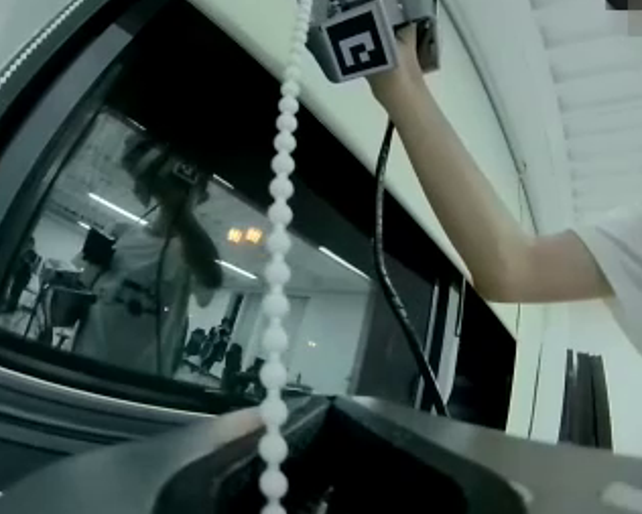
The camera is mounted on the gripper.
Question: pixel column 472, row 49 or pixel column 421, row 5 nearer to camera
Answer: pixel column 421, row 5

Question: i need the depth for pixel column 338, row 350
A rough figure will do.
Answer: 528 mm

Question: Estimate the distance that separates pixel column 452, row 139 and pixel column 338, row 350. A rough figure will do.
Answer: 391 mm

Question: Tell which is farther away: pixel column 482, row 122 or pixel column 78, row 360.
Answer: pixel column 482, row 122

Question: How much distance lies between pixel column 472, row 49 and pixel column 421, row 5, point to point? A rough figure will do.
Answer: 1092 mm

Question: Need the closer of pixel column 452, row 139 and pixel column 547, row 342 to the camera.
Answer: pixel column 452, row 139

